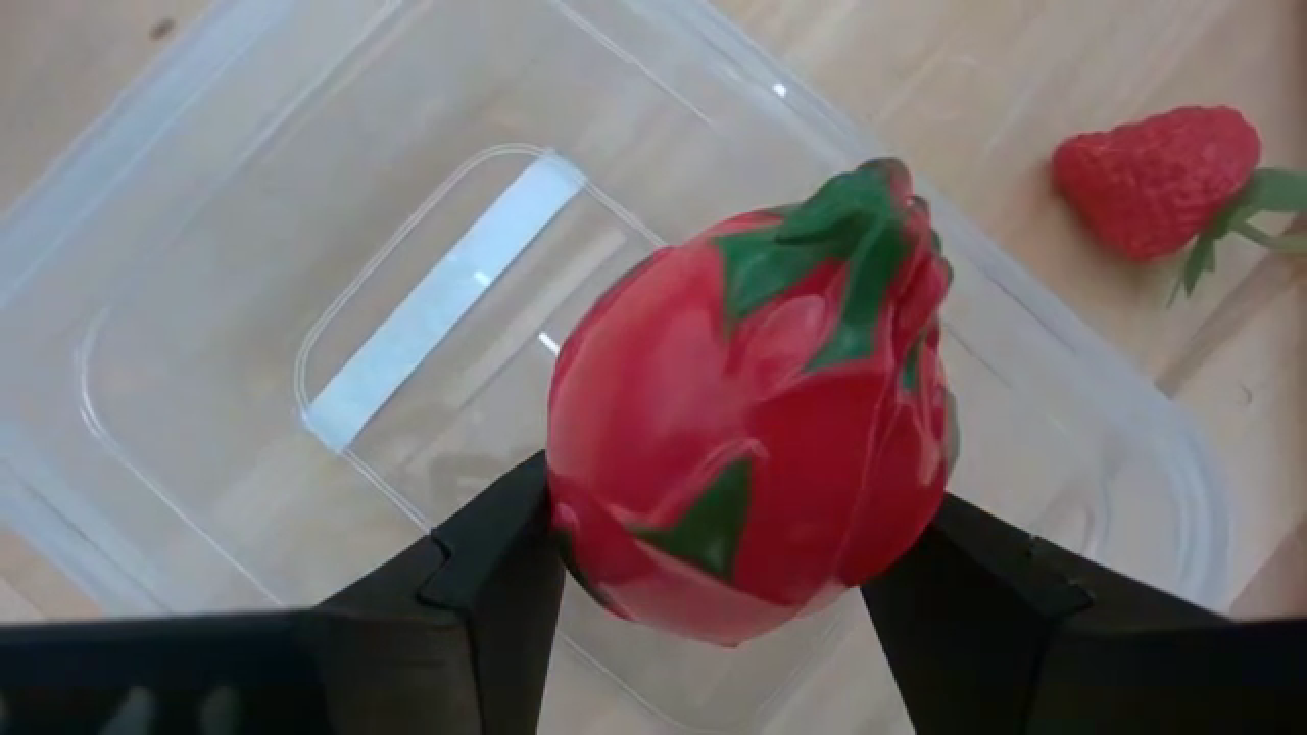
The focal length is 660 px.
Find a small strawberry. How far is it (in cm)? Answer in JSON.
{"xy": [1165, 184], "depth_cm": 13.5}
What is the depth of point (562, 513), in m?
0.078
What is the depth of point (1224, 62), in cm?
16.3
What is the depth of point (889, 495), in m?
0.065
